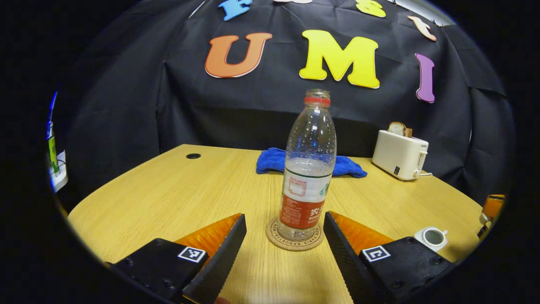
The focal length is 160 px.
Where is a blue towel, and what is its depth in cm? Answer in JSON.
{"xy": [270, 162], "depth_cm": 46.0}
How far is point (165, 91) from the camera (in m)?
0.517
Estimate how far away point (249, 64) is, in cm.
49.5
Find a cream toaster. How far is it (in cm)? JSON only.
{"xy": [399, 155], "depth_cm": 41.3}
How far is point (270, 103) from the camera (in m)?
0.553
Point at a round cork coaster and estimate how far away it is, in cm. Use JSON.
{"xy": [296, 246], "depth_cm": 17.8}
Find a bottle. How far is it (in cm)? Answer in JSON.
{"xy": [311, 143], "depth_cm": 15.1}
